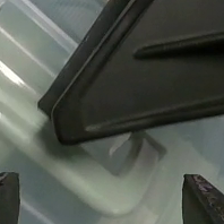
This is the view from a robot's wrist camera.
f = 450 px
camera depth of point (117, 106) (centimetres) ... 14.0
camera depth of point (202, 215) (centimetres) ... 10.9
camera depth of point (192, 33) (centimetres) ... 14.4
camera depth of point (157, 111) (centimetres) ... 14.3
